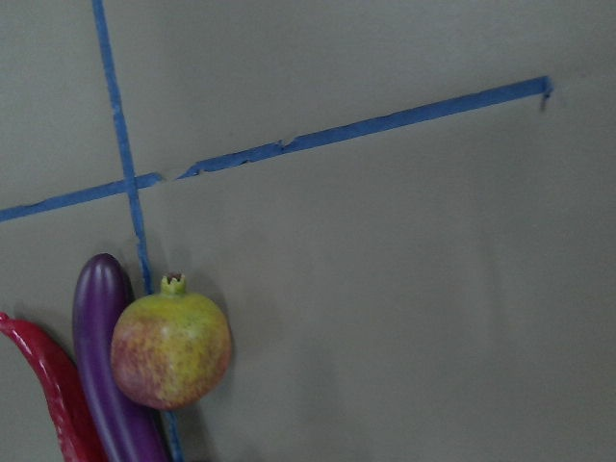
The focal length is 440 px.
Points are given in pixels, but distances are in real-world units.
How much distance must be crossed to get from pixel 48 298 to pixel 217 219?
0.552 ft

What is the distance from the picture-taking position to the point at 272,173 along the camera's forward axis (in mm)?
320

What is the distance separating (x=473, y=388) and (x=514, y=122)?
17.2 cm

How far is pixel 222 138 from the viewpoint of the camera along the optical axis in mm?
329

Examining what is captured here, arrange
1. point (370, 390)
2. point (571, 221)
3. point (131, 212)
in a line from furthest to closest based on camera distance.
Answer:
point (131, 212), point (370, 390), point (571, 221)

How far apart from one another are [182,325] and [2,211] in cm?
22.6

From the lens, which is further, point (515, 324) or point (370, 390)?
point (370, 390)

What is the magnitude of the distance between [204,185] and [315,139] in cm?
9.1

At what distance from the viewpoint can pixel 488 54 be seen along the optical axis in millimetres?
281

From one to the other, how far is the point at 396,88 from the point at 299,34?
0.079 m

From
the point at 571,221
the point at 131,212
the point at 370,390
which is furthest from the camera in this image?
the point at 131,212

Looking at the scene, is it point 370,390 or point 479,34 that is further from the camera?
point 370,390

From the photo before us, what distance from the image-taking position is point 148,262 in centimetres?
34.7

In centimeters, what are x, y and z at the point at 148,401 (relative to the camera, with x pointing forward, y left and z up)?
(28.1, 10.2, -10.9)

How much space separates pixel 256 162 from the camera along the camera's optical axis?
32.3 cm

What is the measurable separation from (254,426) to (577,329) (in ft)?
0.748

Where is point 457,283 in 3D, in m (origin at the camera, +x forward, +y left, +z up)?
(0.290, -0.097, -0.035)

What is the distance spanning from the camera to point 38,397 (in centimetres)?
37.6

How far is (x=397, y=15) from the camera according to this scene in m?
0.295

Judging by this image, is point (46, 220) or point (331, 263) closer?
point (331, 263)

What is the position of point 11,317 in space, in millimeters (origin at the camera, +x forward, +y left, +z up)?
(383, 258, -76)

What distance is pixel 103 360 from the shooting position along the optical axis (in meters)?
0.313

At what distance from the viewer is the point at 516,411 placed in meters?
0.283
